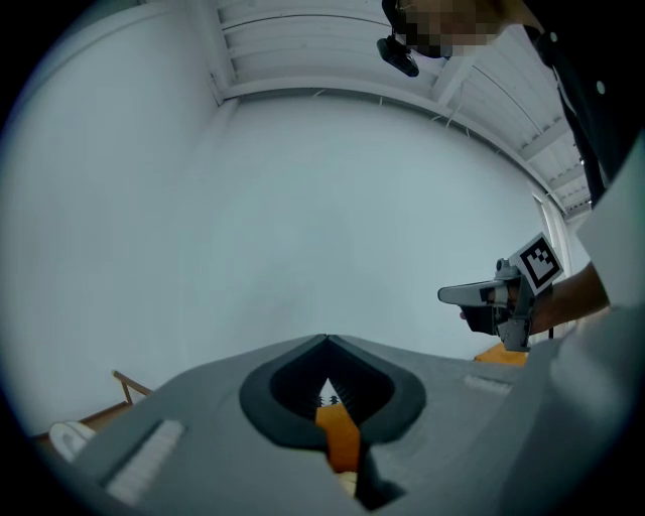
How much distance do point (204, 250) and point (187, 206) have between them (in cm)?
30.9

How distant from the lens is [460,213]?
2.648 ft

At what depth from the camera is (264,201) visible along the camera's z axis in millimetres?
715

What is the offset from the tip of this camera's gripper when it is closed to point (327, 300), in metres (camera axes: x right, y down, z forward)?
(0.009, 0.132, 0.540)

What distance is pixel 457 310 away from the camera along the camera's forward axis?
0.686 m

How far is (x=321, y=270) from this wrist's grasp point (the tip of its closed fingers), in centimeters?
56.4

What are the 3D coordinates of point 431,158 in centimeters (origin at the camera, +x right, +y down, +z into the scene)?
(81.4, -74.8, 87.3)

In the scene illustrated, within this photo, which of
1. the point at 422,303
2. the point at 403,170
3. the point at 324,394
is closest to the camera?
the point at 324,394

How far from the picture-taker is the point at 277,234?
689 mm

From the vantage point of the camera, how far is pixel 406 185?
0.802 meters

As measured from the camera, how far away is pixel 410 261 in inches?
28.17

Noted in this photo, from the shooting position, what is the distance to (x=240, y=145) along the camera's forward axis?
0.776 meters

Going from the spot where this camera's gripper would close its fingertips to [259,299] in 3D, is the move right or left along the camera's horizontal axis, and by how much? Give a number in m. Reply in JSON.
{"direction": "left", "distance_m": 0.287}

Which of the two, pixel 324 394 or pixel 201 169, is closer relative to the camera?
pixel 324 394

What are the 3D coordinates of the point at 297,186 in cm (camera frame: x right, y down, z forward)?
(-13.1, -37.3, 74.3)

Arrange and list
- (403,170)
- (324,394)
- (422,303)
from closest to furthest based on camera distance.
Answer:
1. (324,394)
2. (422,303)
3. (403,170)

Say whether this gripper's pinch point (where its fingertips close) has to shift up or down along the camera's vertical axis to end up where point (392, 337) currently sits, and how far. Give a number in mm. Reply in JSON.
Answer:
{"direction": "down", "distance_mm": 319}

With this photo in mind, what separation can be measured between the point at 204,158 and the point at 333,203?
2.928 ft

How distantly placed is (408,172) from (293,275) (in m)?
0.936

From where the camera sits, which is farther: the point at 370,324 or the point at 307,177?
the point at 307,177

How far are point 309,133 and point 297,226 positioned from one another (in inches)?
26.59

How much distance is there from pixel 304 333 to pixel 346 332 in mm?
181

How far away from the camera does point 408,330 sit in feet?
2.124

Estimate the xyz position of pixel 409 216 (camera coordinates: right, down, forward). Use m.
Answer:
(0.482, -0.236, 0.765)

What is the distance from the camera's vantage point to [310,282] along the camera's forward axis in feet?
2.167

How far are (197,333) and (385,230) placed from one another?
1.074 metres
